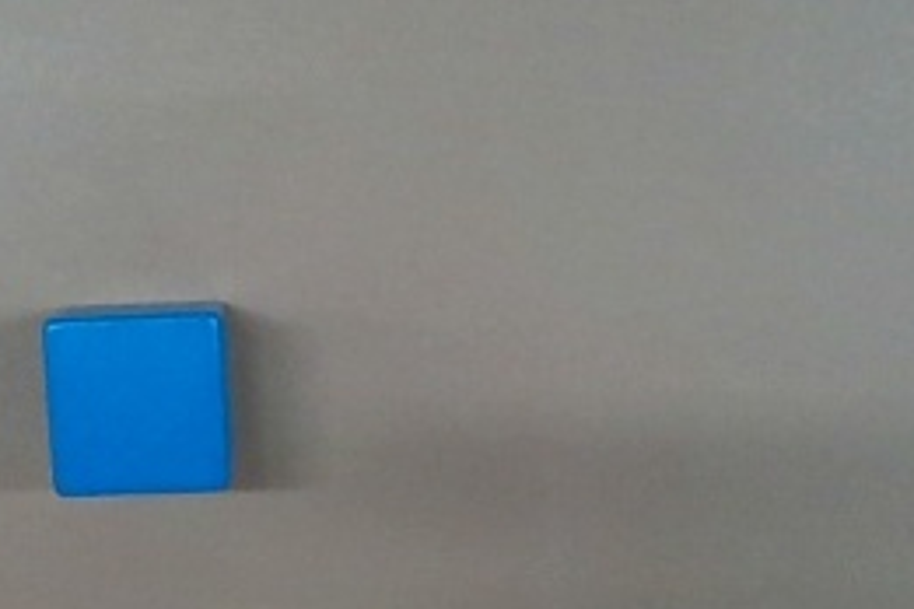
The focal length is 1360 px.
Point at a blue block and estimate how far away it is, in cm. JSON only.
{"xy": [138, 376], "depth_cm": 37.1}
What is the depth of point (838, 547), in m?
0.44
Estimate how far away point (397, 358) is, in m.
0.42
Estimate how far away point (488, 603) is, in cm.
44.0
